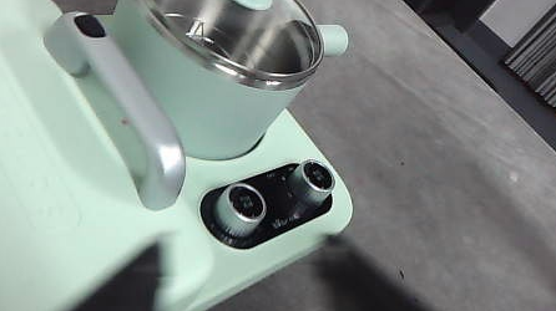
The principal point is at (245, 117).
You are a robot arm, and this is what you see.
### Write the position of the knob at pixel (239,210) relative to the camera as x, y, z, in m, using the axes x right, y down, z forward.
[-0.003, 0.064, 0.385]

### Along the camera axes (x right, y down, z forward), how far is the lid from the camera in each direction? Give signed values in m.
[-0.020, -0.083, 0.404]

